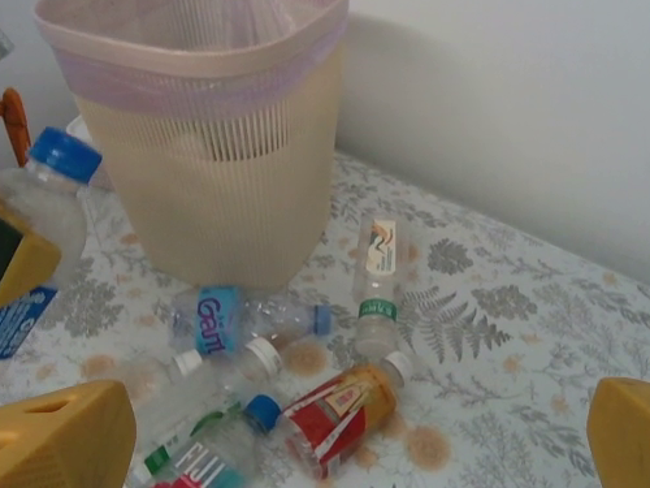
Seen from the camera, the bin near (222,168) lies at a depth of 448 mm.
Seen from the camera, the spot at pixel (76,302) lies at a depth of 593 mm.
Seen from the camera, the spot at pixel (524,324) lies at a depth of 563 mm.
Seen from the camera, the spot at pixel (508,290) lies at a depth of 599 mm.
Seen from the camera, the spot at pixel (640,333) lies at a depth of 551 mm.
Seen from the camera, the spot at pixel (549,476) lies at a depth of 445 mm.
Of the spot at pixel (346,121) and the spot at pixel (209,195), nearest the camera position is the spot at pixel (209,195).
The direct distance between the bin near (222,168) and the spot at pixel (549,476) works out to 393 mm.
